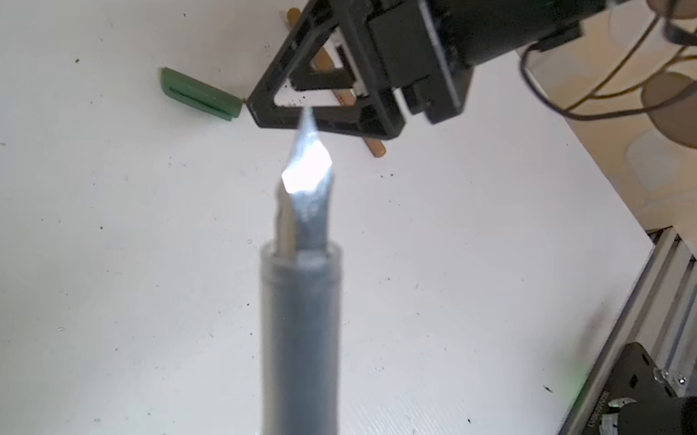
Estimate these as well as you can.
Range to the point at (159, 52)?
Roughly 32.0 cm from the viewpoint.

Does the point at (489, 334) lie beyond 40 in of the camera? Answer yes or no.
no

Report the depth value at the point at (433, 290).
About 37.0 cm.

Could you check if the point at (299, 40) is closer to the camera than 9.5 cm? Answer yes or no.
no

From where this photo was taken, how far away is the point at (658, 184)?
Roughly 61.7 cm.

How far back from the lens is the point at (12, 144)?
I'd say 24.4 cm.

